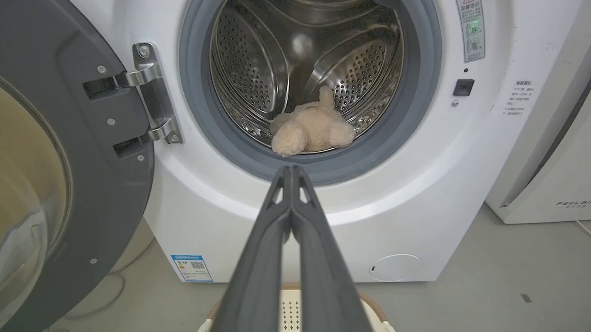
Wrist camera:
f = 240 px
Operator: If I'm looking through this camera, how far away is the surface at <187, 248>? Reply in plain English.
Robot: 48.5 centimetres.
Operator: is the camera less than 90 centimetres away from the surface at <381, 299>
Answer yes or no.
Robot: yes
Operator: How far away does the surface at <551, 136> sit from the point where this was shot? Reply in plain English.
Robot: Somewhere near 53.6 centimetres.
